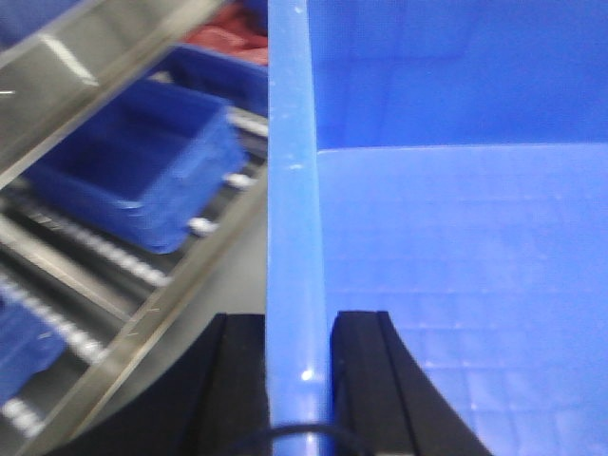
Is the spot at pixel (x=210, y=190) further away from the camera than the spot at pixel (x=527, y=279)?

yep

Calculate the distance from the spot at pixel (x=306, y=116) to the spot at pixel (x=527, y=279). Report lengths in centimeters. Round it. Digits only.

22

With the spot at pixel (x=306, y=116) as zero, what's the depth of the spot at pixel (x=514, y=194) (centimeters)? Round it. Digits only.

20

the depth at the spot at pixel (x=408, y=311) (centimeters)? Round it. Digits only.

28

How far away does the spot at pixel (x=583, y=94) sit from the point where this was shot (centimeters)? Round it. Digits only.

32

